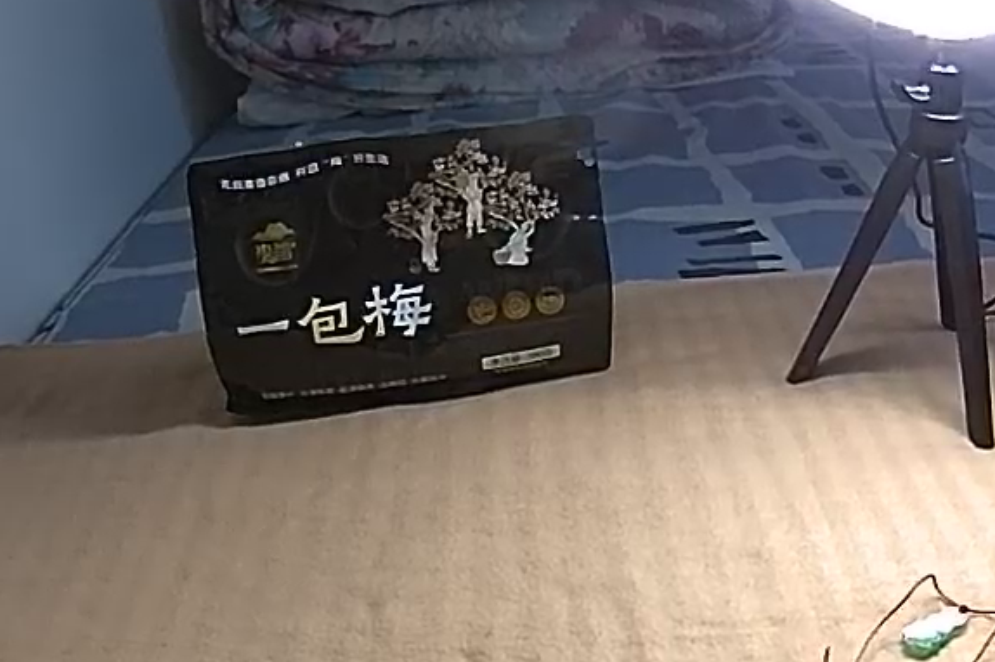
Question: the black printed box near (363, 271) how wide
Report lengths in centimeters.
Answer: 15.0 centimeters

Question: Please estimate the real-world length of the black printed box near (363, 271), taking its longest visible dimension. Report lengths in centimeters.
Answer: 23.4 centimeters

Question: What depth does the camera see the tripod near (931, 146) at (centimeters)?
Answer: 54.1 centimeters

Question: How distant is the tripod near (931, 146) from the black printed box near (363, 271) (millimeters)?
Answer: 321 millimeters

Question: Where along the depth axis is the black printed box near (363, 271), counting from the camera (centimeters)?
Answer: 58.7 centimeters

